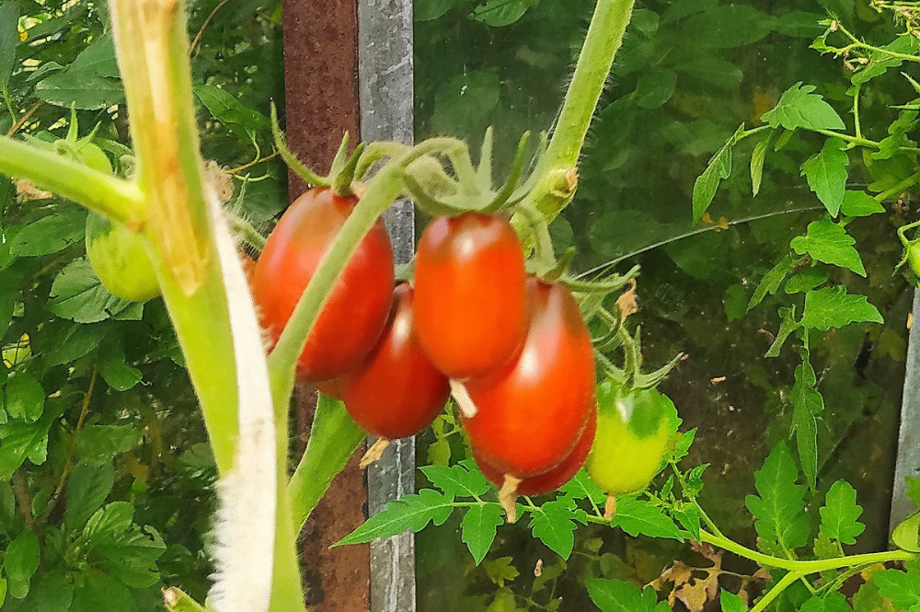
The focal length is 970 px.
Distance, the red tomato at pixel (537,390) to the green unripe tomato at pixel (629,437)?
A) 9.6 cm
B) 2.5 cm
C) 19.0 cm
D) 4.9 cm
A
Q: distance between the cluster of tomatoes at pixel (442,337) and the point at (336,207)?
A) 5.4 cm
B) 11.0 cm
A
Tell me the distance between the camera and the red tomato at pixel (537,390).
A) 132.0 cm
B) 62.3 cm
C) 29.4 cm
C
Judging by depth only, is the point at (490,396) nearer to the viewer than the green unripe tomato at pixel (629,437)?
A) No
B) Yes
B
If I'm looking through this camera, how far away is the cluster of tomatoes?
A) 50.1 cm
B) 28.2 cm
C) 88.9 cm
B
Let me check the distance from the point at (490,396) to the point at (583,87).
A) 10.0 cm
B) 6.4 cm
A
